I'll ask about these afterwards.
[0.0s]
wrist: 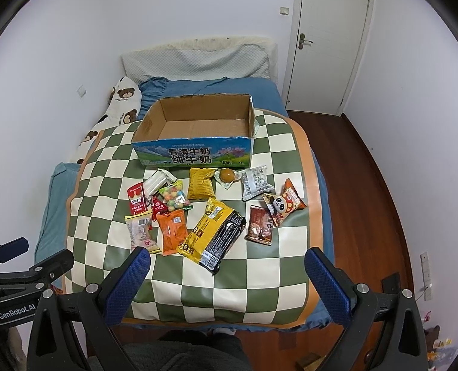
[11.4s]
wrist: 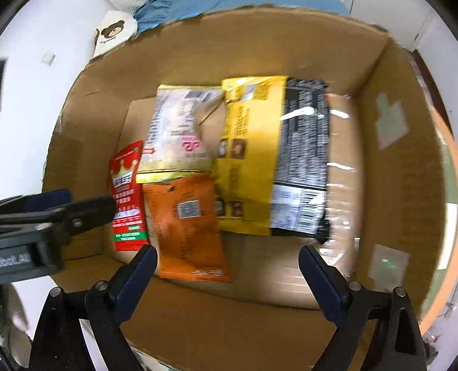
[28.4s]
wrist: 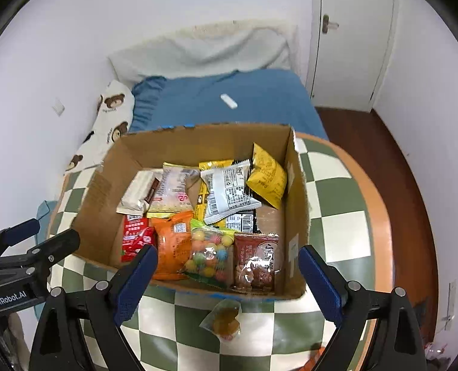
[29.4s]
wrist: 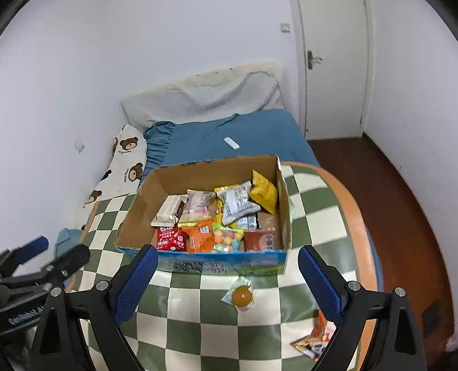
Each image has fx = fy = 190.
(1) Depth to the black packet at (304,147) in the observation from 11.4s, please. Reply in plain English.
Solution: It's roughly 5.6 in from the lens.
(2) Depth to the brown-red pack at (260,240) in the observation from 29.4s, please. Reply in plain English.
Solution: Around 13.9 in.
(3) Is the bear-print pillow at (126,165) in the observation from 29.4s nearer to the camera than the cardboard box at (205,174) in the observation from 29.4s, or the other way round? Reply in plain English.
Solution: The cardboard box, it seems.
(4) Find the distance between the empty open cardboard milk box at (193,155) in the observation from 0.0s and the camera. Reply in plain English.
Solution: 20.4 in or so.
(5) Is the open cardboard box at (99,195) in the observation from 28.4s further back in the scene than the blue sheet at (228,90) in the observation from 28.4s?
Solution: No
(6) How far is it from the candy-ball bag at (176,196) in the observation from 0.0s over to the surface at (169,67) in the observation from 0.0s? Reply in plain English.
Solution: Estimated: 63.9 in.
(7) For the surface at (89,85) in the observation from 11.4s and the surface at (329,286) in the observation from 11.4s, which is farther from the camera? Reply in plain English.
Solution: The surface at (89,85) in the observation from 11.4s is further away.
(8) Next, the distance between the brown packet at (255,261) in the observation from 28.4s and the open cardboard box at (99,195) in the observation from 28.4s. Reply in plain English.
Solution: My estimate is 11.4 in.
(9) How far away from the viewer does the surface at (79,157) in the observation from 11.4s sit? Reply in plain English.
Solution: Looks like 6.9 in.
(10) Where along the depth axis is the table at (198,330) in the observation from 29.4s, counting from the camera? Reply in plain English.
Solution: 10.9 in from the camera.
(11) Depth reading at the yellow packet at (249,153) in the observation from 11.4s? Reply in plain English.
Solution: 6.1 in.
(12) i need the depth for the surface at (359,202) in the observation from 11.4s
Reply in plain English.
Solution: 6.0 in or so.
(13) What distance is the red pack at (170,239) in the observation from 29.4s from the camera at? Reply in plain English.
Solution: 14.7 in.
